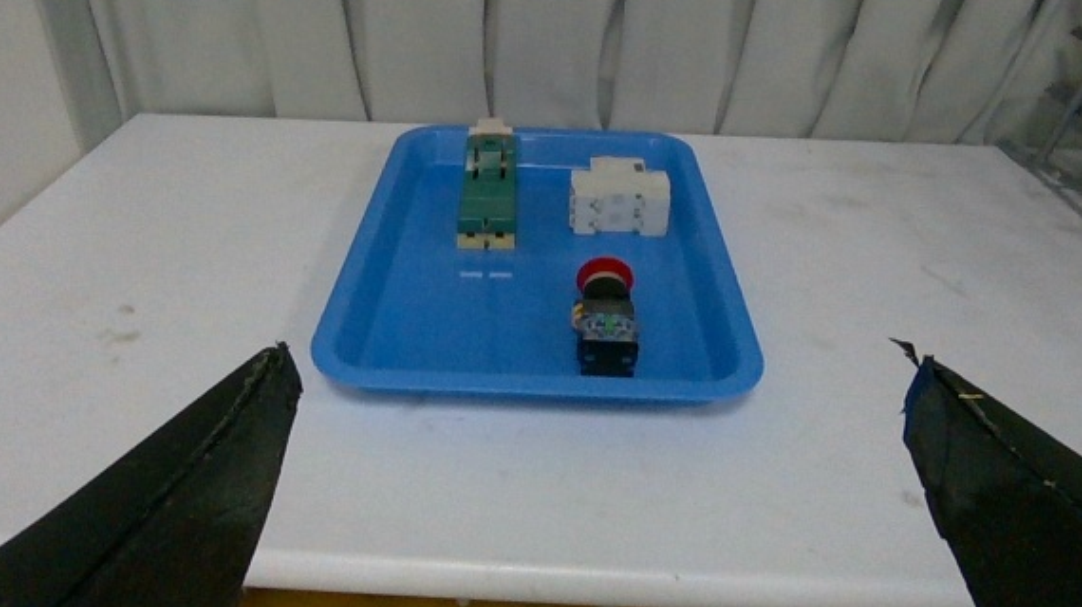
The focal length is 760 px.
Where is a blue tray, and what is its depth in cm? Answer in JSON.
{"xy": [410, 336], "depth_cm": 49.0}
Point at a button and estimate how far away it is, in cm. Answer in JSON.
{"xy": [604, 319], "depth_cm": 45.9}
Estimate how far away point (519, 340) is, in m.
0.487
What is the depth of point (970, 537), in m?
0.086
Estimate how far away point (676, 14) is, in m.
0.668
